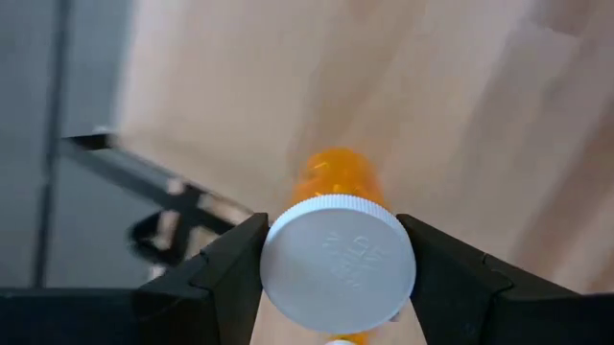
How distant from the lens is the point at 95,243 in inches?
59.45

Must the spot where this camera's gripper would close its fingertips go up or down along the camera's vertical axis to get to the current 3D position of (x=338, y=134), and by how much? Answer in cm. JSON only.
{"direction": "up", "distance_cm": 6.0}

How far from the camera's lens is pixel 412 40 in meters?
0.279

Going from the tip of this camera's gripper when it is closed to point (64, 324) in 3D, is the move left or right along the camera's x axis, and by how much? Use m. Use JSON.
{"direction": "left", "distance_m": 0.037}

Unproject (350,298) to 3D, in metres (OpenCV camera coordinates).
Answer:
(0.012, 0.037, 0.092)

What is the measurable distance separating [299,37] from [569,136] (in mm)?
256

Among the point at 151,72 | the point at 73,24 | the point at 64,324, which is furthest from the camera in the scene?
the point at 73,24

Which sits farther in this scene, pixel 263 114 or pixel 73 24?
pixel 73 24

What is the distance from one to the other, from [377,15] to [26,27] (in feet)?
5.685

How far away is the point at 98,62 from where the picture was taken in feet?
4.185

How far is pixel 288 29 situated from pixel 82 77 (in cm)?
140.8

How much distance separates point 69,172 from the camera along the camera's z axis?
57.26 inches

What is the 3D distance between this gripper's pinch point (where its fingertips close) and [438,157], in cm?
22.0

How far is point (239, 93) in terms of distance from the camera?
0.336 m

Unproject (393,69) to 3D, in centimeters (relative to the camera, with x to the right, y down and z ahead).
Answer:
(7.9, -9.8, 28.8)

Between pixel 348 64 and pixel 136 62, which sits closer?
pixel 348 64

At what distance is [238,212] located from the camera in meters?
0.369

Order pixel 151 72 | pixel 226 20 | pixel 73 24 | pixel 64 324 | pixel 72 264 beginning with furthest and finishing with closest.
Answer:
pixel 72 264, pixel 73 24, pixel 151 72, pixel 226 20, pixel 64 324

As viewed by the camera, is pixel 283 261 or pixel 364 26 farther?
pixel 364 26

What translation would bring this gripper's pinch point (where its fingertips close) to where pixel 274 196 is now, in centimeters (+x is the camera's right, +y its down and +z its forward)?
(-4.9, 0.6, 24.4)

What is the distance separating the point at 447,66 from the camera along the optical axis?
275 millimetres

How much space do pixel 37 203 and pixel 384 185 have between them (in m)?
1.915

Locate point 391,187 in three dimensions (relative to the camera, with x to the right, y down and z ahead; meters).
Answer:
(0.084, 0.012, 0.314)

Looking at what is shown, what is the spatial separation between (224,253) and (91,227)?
69.79 inches

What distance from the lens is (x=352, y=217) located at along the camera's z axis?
8.4cm

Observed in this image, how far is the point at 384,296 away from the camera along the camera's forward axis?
0.091 metres

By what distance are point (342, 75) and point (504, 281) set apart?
26.9cm
